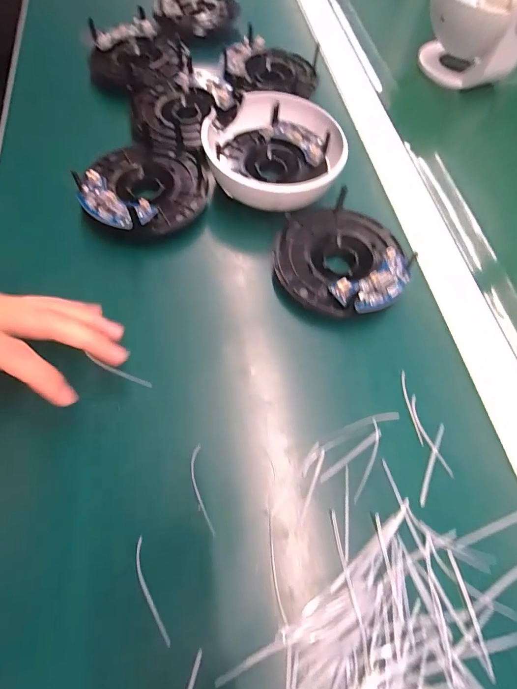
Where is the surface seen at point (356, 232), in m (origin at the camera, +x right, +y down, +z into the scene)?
(0.078, -0.089, 0.286)

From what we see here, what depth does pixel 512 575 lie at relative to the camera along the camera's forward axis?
0.662ft

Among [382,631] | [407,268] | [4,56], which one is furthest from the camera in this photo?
[4,56]

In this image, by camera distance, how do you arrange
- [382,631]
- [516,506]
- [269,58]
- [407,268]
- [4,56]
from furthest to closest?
1. [4,56]
2. [269,58]
3. [407,268]
4. [516,506]
5. [382,631]

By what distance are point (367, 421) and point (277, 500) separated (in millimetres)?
78

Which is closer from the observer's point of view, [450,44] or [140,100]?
[140,100]

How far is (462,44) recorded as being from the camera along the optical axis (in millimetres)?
407

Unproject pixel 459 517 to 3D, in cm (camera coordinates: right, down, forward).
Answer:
(11.9, 10.3, 21.3)

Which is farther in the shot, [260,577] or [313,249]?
[313,249]

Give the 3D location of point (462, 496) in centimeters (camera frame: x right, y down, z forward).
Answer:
(12.5, 9.2, 21.9)

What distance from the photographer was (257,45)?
383 mm

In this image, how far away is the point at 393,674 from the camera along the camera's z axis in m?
0.178

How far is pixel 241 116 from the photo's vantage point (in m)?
0.324

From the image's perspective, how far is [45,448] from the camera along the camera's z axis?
244 millimetres

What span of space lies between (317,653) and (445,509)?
0.105 meters

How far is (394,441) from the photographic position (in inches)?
9.09

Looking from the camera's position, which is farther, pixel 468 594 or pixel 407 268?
pixel 407 268

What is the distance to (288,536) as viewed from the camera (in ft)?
0.668

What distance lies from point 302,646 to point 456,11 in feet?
1.872

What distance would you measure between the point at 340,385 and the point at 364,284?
74mm

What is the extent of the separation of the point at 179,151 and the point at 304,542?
0.322m

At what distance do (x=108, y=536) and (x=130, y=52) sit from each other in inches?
18.23

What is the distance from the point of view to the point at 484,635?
0.619 feet
